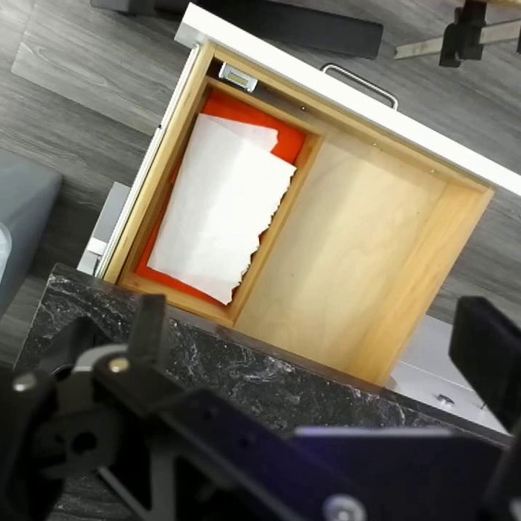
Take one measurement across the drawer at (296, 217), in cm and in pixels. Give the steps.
Actual size ≈ 39.1 cm
Endpoints: (151, 143), (438, 290)
Apparent size = √((438 - 151)² + (290 - 143)²) = 322 px
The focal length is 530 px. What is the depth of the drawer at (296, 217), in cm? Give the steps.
Depth = focal length · actual size / apparent size = 530 · 39.1 / 322 = 64.4 cm
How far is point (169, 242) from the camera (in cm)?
65.9
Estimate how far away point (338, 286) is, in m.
0.725
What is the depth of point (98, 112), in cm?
129.3
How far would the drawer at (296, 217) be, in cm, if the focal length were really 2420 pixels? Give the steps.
Depth = focal length · actual size / apparent size = 2420 · 39.1 / 322 = 293.9 cm
